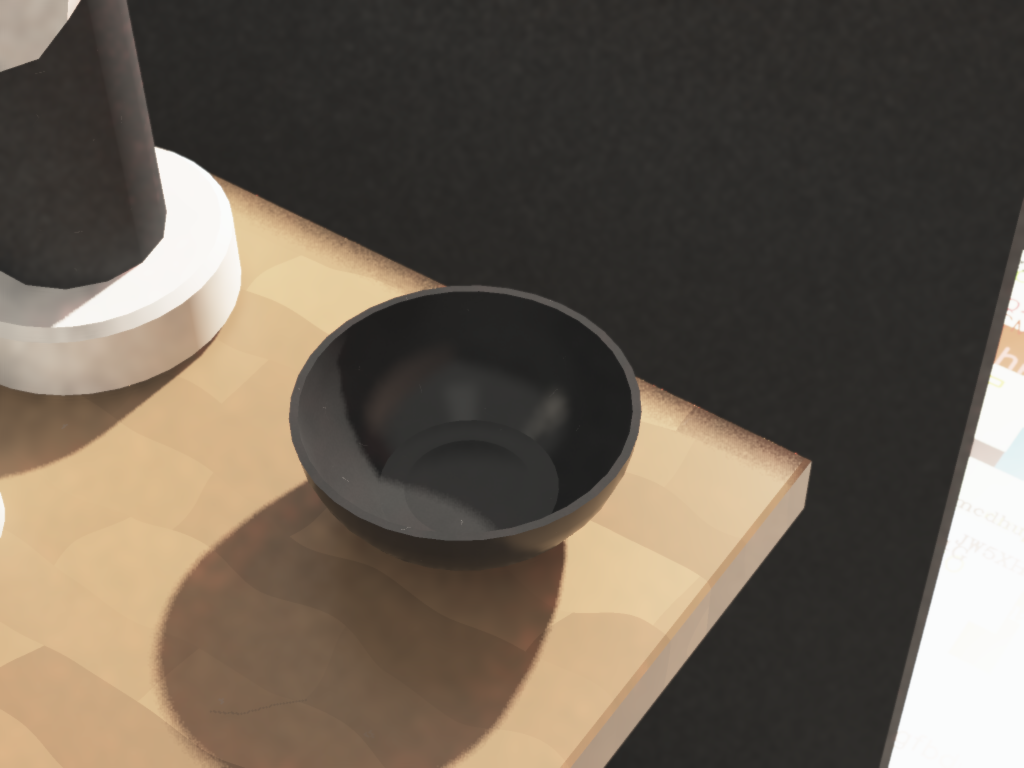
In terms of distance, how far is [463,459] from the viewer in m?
0.64

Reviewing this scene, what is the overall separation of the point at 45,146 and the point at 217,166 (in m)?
0.43

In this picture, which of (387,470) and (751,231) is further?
(751,231)

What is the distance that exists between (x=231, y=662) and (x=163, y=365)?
0.448 ft

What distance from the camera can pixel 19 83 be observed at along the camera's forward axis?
0.59m

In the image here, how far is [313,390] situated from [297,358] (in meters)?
0.07

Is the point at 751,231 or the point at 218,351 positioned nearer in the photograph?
the point at 218,351

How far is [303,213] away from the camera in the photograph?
3.311 feet

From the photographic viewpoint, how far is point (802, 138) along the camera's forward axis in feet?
2.48

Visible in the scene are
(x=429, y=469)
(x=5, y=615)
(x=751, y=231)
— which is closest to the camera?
(x=5, y=615)

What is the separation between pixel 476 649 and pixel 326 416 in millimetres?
100

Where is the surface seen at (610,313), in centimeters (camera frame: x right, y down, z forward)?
(5.0, -3.6, 90.1)

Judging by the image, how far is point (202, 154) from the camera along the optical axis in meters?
1.03

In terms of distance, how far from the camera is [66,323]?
0.64 metres

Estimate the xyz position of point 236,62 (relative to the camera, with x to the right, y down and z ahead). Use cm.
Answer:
(-14.9, -17.4, 96.1)

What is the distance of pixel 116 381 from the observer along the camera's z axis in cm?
65.9

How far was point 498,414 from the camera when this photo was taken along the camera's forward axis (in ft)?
2.12

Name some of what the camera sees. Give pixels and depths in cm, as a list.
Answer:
- bowl (465, 425): 64.6 cm
